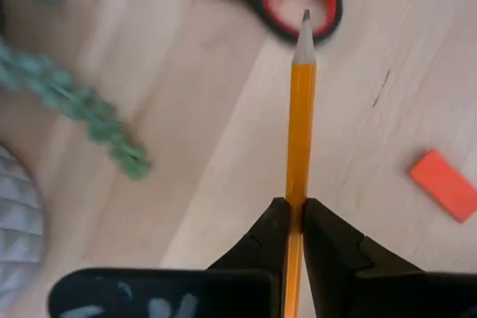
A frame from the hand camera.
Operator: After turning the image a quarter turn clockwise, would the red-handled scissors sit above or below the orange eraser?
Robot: above
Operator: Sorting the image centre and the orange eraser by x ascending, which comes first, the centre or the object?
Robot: the centre
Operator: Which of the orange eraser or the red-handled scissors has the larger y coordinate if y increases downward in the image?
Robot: the orange eraser
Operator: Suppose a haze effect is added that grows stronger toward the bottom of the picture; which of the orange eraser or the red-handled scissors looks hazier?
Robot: the orange eraser
